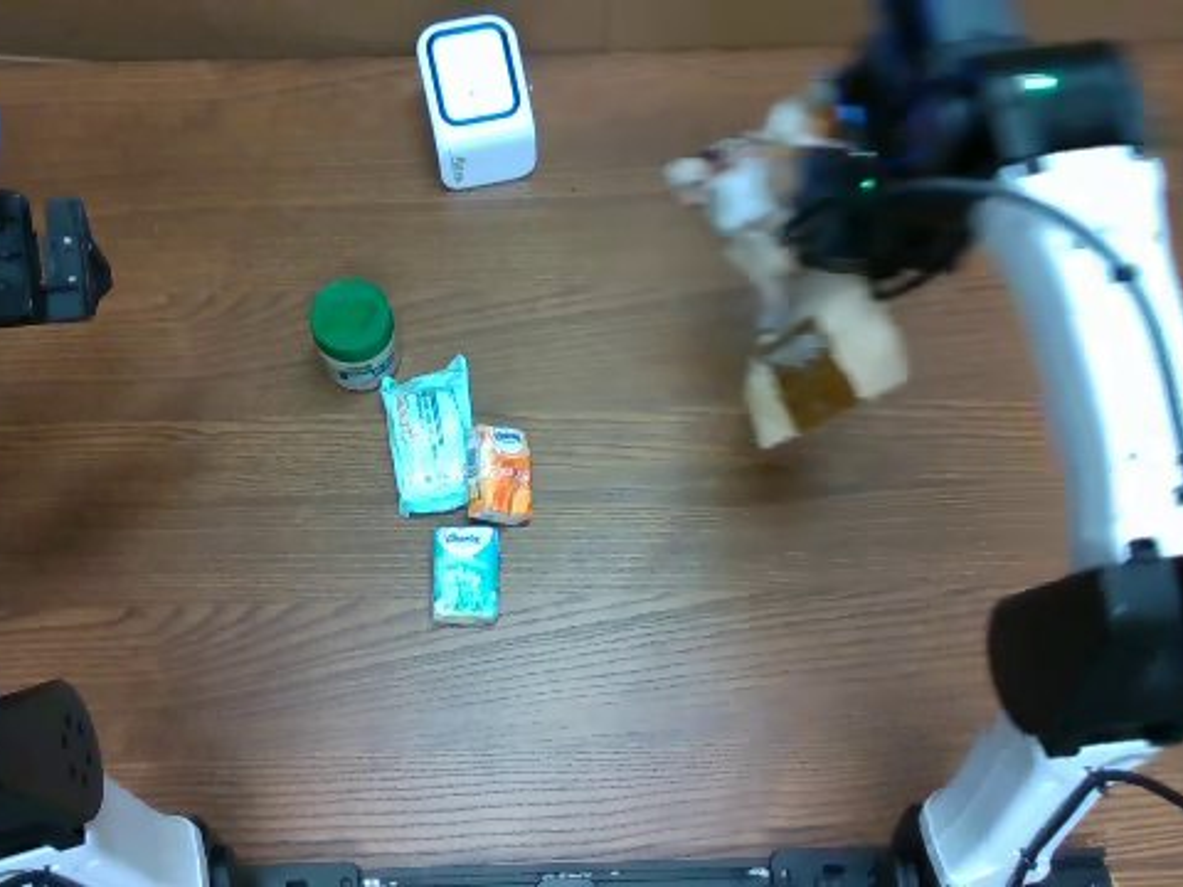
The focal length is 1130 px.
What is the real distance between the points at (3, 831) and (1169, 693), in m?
0.488
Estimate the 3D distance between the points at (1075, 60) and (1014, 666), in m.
0.271
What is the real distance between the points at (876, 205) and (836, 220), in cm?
3.5
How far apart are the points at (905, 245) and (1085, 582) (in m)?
0.268
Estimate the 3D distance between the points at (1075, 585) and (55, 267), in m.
0.515
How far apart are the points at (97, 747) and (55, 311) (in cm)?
23.4
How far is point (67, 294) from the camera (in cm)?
60.0
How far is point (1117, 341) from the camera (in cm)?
46.0
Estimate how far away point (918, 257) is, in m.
0.673
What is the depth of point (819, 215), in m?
0.663
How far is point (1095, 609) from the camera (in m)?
0.434
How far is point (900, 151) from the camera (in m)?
0.608
